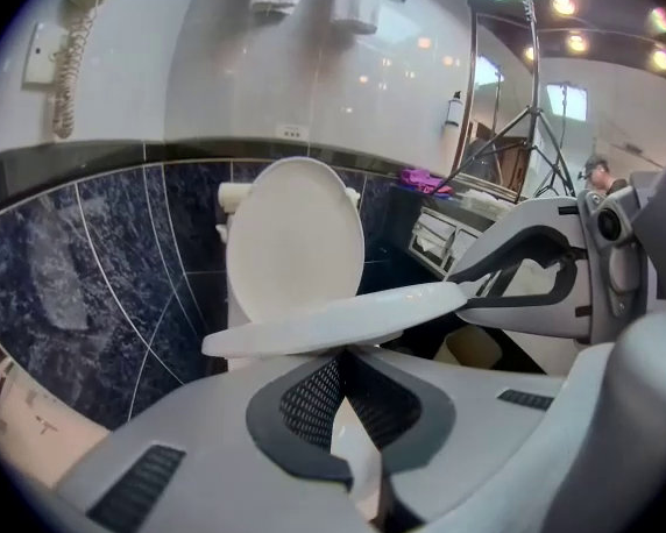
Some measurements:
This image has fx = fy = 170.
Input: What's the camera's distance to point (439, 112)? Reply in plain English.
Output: It's about 20.1 in away.
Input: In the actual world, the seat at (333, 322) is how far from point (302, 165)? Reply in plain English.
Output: Best guess: 15.1 in.
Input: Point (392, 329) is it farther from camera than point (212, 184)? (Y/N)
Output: N.
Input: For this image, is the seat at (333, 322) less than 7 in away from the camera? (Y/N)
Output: Y.
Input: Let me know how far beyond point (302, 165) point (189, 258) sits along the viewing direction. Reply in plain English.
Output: Estimated 7.7 in.
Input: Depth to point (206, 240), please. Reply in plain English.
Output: Approximately 21.5 in.
